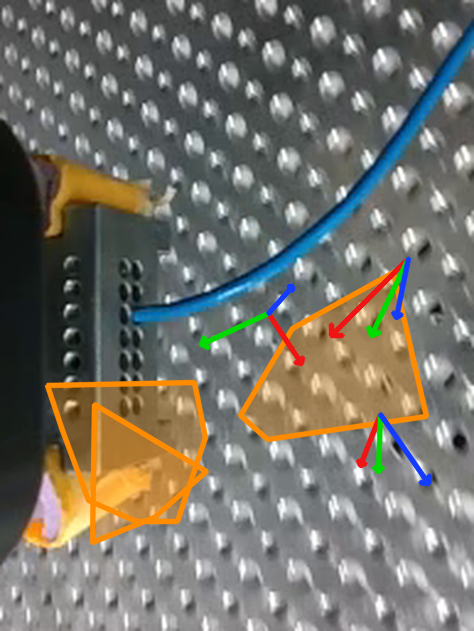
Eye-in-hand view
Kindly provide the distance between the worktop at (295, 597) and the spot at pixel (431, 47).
18.4 cm
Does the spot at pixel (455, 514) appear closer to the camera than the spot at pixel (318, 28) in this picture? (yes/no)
Yes
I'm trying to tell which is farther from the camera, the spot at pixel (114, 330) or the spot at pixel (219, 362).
The spot at pixel (219, 362)
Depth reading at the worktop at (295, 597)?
24.9 cm
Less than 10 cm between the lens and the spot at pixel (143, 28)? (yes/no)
No
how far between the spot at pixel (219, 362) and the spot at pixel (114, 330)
16.2 cm
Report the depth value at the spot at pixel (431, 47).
23.3 cm
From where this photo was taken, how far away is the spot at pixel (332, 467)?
24.4 cm
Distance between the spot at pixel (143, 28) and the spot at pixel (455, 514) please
22.6 cm
